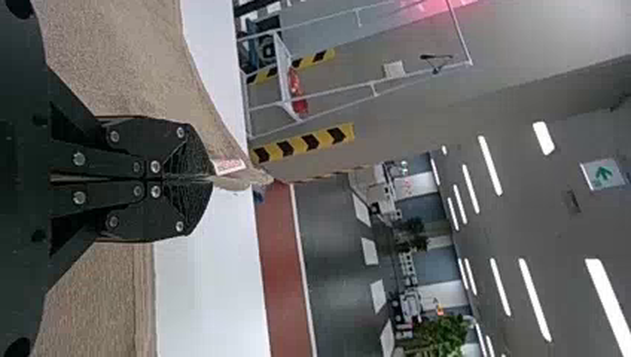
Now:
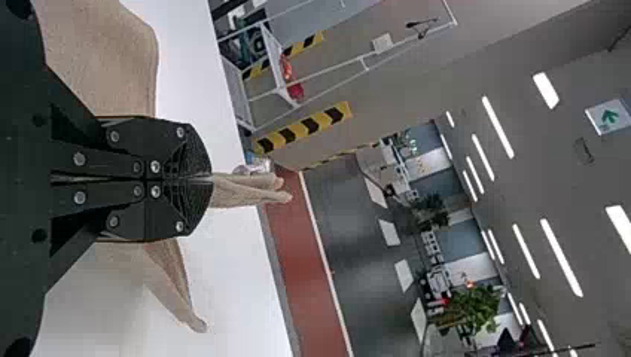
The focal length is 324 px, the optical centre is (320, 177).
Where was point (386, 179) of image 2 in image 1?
[373, 197]
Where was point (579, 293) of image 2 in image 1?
[548, 338]
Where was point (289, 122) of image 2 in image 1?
[289, 136]
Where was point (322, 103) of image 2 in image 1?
[325, 121]
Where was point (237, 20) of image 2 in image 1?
[249, 23]
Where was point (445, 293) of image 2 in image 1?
[416, 318]
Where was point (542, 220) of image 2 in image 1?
[520, 260]
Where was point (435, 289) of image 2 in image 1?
[406, 312]
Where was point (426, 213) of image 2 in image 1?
[406, 234]
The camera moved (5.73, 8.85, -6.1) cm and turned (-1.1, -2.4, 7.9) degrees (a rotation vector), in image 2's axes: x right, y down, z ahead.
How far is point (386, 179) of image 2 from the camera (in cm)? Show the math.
Same point in image 1: (373, 197)
Lens distortion: small
Corrected for the turn = (373, 197) rotated by (1.1, 2.4, -7.9) degrees = (389, 182)
Parallax in x = 389 - 386 = 3 px, too small to triangulate
Estimated depth ~ 810.1 cm
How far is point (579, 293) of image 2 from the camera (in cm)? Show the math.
Same point in image 1: (548, 338)
Lens distortion: small
Corrected for the turn = (548, 338) rotated by (1.1, 2.4, -7.9) degrees = (587, 301)
Parallax in x = 587 - 579 = 8 px, too small to triangulate
Estimated depth ~ 494.9 cm
